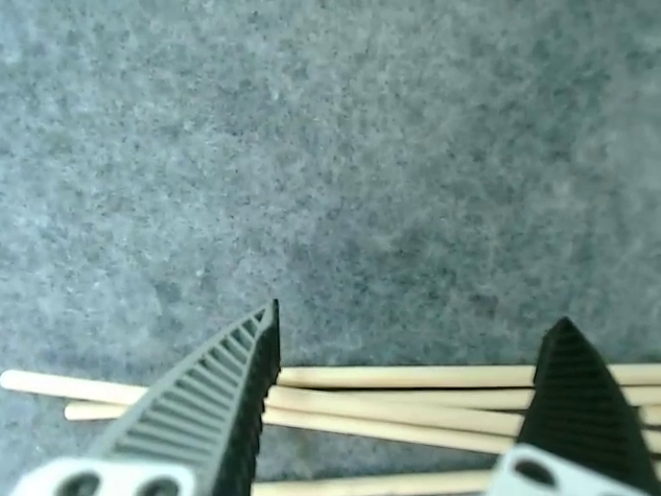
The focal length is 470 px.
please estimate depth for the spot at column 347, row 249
about 13.3 centimeters
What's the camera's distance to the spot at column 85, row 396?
about 13.9 centimeters
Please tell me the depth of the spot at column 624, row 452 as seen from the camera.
about 7.8 centimeters
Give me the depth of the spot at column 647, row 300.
about 13.2 centimeters
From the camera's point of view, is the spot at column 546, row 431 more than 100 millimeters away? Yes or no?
no
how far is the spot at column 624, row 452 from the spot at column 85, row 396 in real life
about 13.6 centimeters
